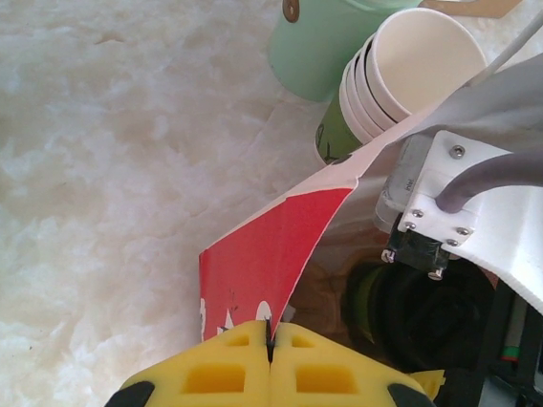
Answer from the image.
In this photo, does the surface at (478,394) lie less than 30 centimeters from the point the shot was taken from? yes
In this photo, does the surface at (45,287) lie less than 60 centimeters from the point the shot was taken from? yes
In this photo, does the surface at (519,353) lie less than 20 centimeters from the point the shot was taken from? yes
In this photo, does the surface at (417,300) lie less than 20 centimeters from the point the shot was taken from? no
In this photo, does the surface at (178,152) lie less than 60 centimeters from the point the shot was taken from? yes
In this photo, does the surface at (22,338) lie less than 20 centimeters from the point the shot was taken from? no
